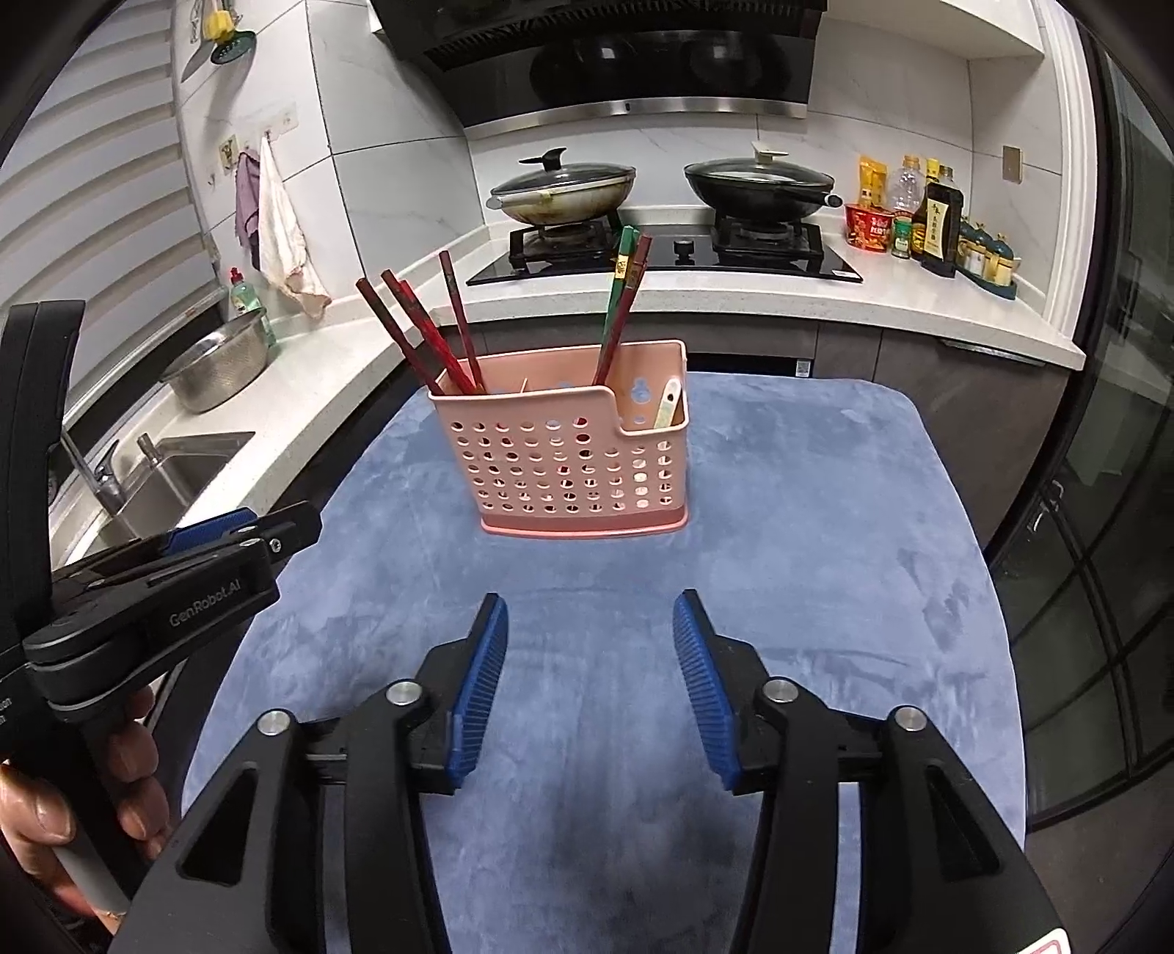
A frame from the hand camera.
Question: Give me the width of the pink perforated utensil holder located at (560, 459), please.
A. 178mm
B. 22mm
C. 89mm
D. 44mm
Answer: A

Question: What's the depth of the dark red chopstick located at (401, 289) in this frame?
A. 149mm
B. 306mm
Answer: B

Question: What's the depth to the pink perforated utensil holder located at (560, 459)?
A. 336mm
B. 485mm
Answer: A

